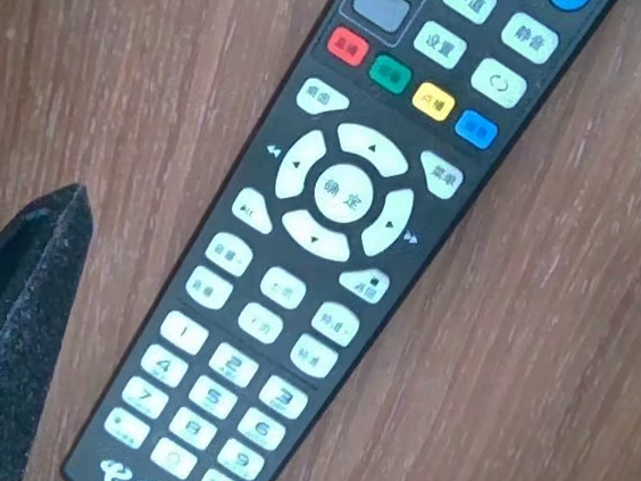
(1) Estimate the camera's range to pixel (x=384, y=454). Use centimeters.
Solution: 20.1 cm
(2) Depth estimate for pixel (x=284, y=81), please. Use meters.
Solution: 0.160 m
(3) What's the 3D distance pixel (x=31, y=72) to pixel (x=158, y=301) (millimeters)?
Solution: 68 mm
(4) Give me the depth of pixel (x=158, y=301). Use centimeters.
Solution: 17.9 cm
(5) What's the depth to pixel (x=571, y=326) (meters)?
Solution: 0.180 m
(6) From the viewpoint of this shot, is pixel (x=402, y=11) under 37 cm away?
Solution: Yes
